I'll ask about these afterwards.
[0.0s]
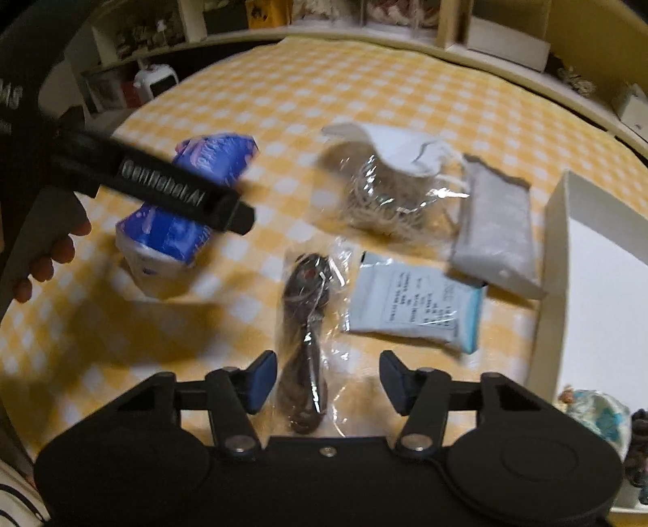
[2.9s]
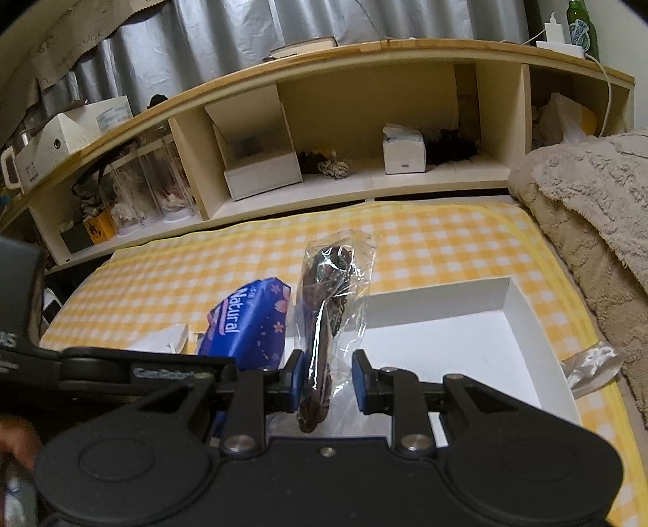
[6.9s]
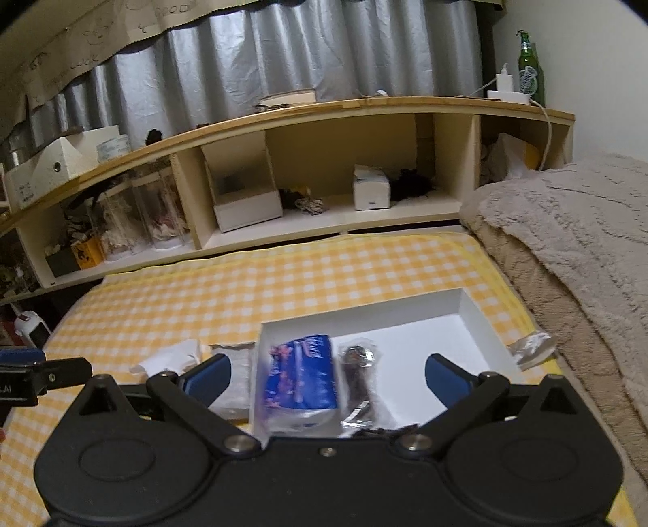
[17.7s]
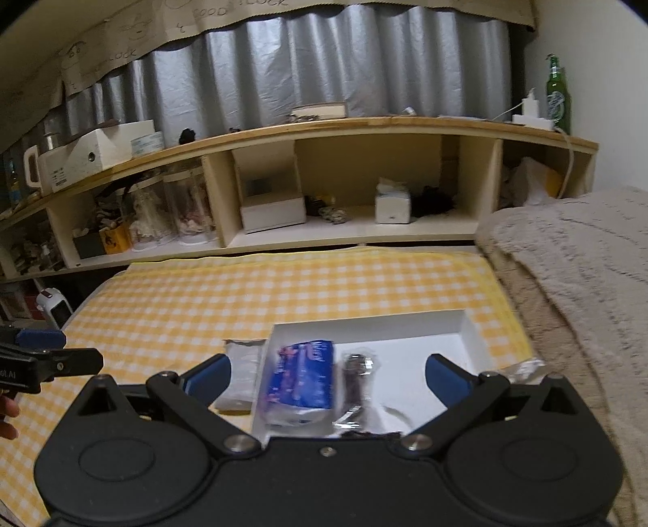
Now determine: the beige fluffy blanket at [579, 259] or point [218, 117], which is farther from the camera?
point [218, 117]
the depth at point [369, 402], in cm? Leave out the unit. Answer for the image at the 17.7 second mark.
39.4
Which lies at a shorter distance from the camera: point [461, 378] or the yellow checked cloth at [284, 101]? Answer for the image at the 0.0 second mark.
point [461, 378]
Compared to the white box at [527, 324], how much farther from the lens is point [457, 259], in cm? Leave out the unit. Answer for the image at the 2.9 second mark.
14.4
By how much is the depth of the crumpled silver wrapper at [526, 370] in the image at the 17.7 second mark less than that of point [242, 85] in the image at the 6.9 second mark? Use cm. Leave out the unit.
37.1
